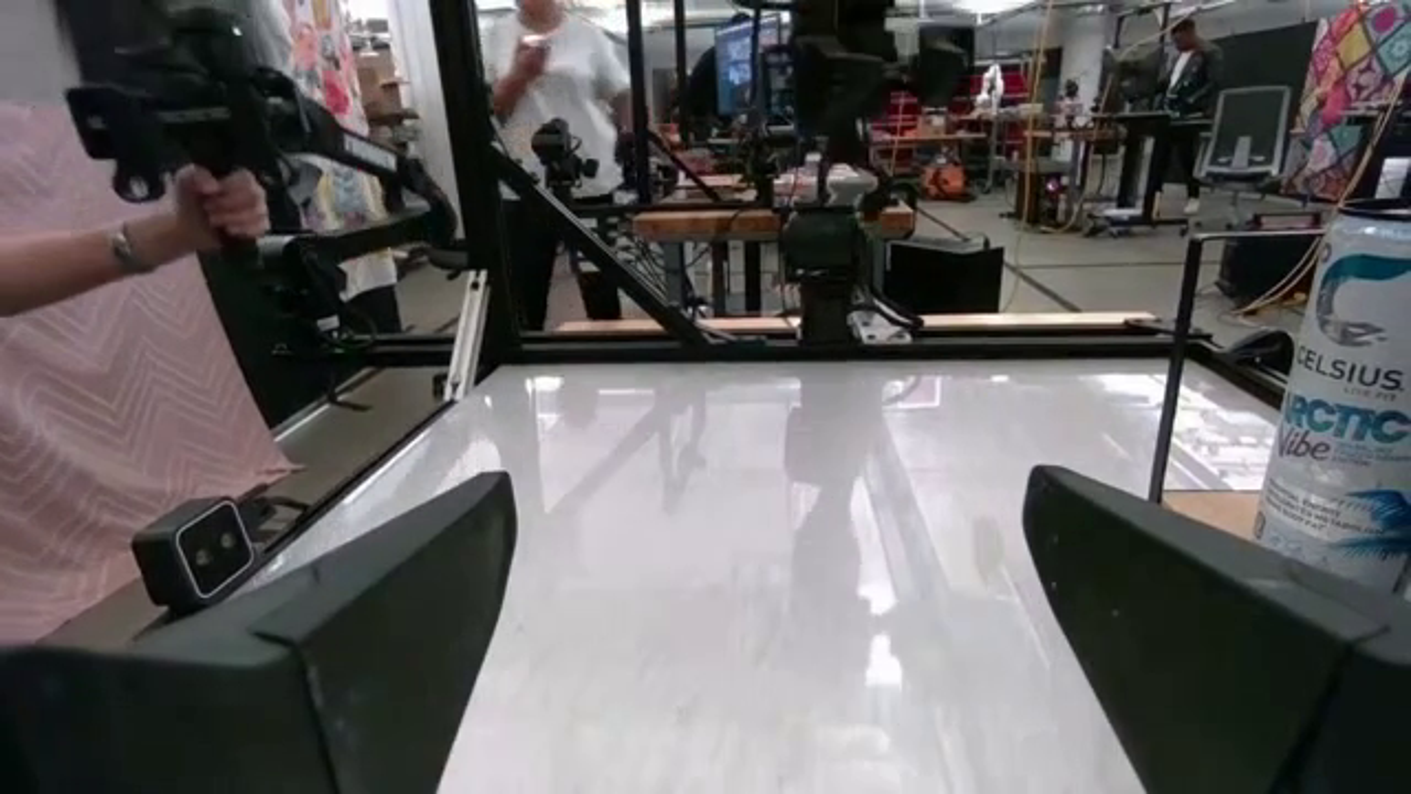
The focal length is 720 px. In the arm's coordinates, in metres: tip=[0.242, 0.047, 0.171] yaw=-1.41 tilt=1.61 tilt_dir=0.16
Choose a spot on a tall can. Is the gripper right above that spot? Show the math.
Tall can: pixel (1334, 508)
Going straight down, the gripper lands: below the image
Offset right in the image ≈ 0.241 m
Offset up in the image ≈ 0.163 m
Image right, in the arm's axes = (cos(yaw), sin(yaw)) = (cos(-1.41), sin(-1.41)) = (0.160, -0.987)
Image up, in the arm's axes = (-sin(yaw), cos(yaw)) = (0.987, 0.160)
Move = offset right × image right + offset up × image up = 0.241 × (0.160, -0.987) + 0.163 × (0.987, 0.160) = (0.199, -0.212) m
Target = tip + move = (0.242, 0.047) + (0.199, -0.212) = (0.441, -0.165) m
Distance to move = √(0.199² + (-0.212)²) = 0.291 m
Lined up (within 0.02 m)? 0.291 ≥ 0.02, so no
